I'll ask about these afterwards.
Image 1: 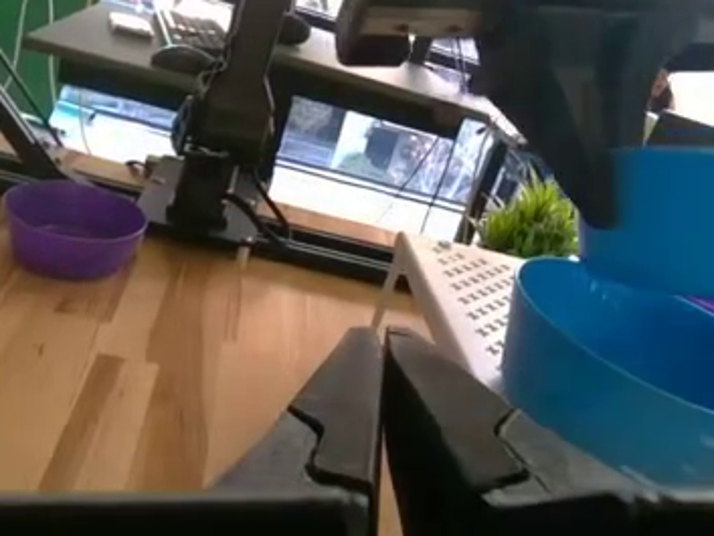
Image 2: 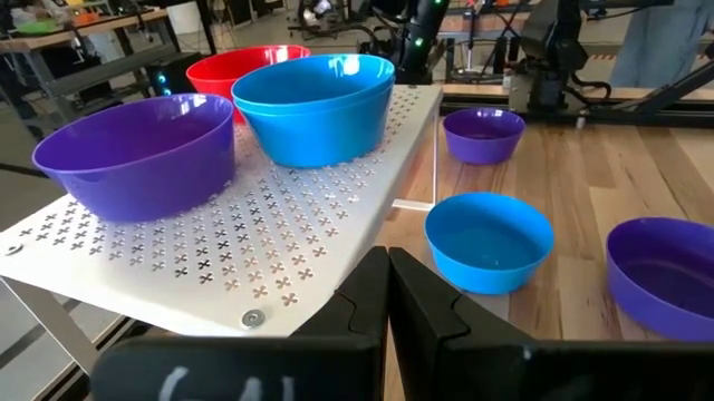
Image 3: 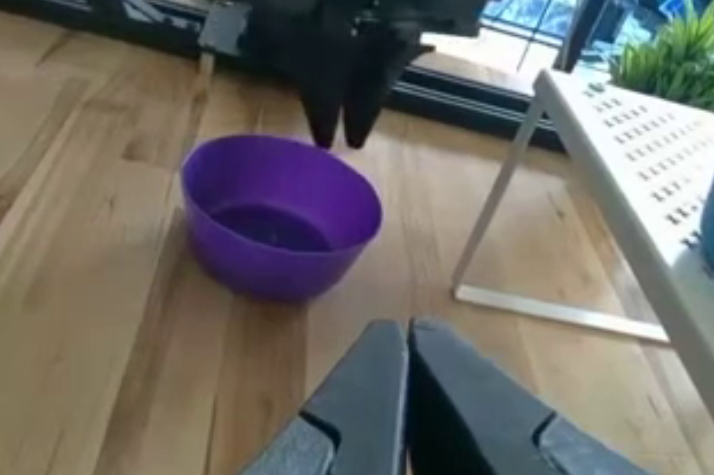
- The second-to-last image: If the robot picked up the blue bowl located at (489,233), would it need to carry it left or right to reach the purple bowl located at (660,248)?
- Right.
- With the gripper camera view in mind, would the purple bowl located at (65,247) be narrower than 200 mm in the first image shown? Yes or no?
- Yes.
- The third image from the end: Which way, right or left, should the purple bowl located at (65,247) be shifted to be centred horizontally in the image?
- Right.
